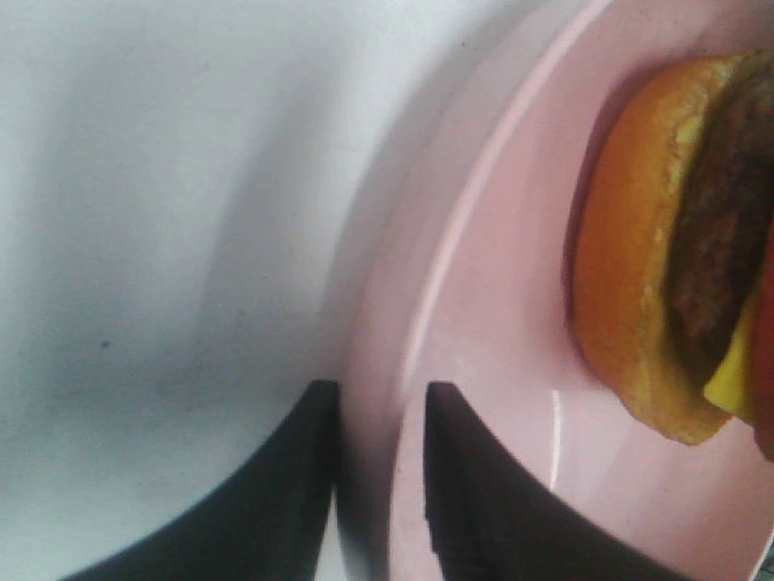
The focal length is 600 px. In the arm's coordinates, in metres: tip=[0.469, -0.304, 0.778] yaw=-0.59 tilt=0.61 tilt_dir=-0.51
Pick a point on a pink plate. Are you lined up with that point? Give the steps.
Pink plate: pixel (463, 308)
Going straight down, the gripper lands at: (339, 389)
Error right in the image ≈ 0.030 m
Error up in the image ≈ 0.015 m
Image right, in the arm's axes = (cos(yaw), sin(yaw)) = (cos(-0.59), sin(-0.59)) = (0.831, -0.556)
Image up, in the arm's axes = (-sin(yaw), cos(yaw)) = (0.556, 0.831)
Move = error right × image right + error up × image up = 0.030 × (0.831, -0.556) + 0.015 × (0.556, 0.831) = (0.033, -0.004) m
Goal = tip + move = (0.469, -0.304) + (0.033, -0.004) = (0.502, -0.308) m
Distance to move = √(0.033² + (-0.004)²) = 0.033 m
Lined up (within 0.02 m)? 0.033 ≥ 0.02, so no
